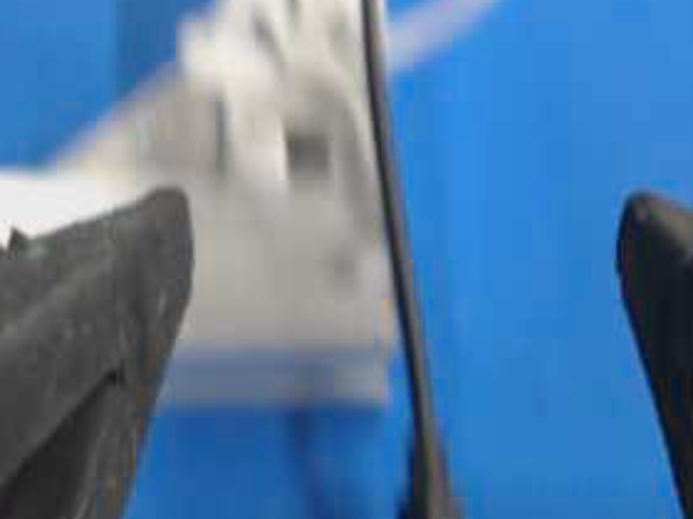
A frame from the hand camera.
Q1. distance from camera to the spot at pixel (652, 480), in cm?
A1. 28.1cm.

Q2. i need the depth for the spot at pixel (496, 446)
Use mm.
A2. 283mm.

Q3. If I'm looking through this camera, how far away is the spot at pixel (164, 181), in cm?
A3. 27.5cm.

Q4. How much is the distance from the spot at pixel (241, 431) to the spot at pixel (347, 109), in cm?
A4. 6.0cm.

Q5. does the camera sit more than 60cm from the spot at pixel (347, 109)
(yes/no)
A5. No.

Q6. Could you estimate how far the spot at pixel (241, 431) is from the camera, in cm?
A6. 28.1cm.

